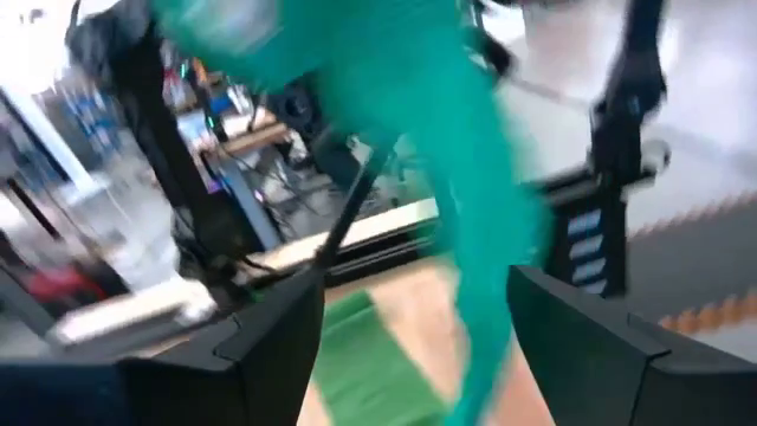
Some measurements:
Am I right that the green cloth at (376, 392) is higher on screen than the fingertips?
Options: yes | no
no
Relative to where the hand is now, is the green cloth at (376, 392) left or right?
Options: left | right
left
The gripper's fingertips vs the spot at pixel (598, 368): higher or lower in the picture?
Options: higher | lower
higher
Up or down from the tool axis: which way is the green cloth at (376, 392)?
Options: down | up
down
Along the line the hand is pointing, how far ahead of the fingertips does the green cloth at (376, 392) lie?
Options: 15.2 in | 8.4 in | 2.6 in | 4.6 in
8.4 in
